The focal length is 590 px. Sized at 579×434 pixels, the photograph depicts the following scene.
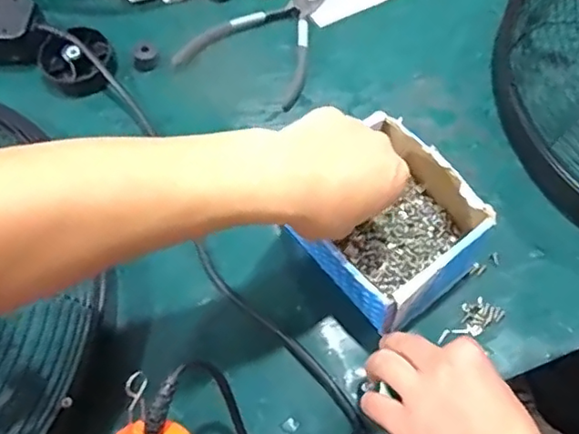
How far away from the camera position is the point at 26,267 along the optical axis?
0.926 feet

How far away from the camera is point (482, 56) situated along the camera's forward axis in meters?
0.59

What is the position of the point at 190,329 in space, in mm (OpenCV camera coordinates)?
(-79, 91, 475)

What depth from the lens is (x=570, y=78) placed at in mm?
576

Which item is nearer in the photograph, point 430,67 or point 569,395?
point 430,67

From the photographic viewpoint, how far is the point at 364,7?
2.072 ft

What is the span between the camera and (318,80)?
0.58m

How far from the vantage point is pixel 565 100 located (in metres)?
0.56

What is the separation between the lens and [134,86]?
59.7 centimetres

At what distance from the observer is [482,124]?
1.814ft

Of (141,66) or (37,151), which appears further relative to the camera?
(141,66)

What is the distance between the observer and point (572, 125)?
54.6 centimetres

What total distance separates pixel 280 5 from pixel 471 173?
261mm

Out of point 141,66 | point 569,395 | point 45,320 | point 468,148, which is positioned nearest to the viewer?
point 45,320

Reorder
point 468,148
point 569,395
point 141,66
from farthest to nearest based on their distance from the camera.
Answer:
point 569,395 → point 141,66 → point 468,148

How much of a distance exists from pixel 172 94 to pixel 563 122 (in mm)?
369

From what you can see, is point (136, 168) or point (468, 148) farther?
point (468, 148)

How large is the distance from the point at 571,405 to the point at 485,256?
0.46 m

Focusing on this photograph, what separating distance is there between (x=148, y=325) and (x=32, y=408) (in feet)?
0.34

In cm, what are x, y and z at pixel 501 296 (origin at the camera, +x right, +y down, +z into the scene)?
(17.2, 6.4, 46.7)

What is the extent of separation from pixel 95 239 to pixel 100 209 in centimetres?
1.6

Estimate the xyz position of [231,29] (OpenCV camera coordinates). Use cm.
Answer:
(-5.6, -18.3, 60.6)

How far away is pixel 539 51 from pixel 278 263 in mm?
345
